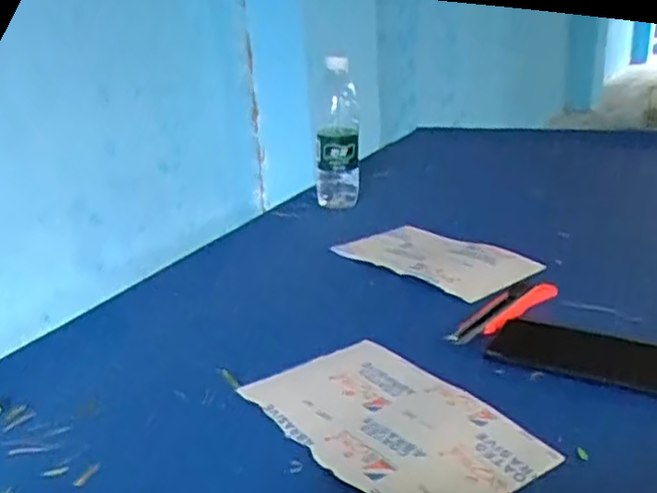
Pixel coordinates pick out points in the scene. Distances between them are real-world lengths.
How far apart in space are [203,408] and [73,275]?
1281mm

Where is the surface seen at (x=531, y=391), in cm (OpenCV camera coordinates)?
(17.1, 12.2, 57.8)

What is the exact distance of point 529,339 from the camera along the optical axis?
68.0 centimetres

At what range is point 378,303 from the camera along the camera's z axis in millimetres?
804

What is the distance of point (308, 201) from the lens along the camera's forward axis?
1203mm

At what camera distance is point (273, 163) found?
245.5 cm

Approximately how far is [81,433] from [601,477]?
39.3 cm

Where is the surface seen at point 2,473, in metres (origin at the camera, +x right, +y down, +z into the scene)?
(-0.238, 0.166, 0.501)

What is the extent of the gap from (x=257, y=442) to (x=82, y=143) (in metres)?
1.52

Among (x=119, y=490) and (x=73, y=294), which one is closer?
(x=119, y=490)

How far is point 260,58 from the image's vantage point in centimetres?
214.7

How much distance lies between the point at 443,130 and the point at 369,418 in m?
1.53

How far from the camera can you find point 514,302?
0.70 meters

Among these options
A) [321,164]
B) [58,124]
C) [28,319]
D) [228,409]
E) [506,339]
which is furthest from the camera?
[58,124]

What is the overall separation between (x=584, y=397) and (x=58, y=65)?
1655 millimetres

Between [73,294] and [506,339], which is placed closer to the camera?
[506,339]

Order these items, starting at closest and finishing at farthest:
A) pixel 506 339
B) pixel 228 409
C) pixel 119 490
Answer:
pixel 119 490
pixel 228 409
pixel 506 339

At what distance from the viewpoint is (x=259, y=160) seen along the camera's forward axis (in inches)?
96.83

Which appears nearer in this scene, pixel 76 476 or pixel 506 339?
pixel 76 476

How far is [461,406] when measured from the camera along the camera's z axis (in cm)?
53.7

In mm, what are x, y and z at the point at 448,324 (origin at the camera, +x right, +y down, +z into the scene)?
(132, 85, 752)

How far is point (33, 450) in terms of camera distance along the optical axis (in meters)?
0.53

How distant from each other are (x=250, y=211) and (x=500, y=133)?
3.254ft
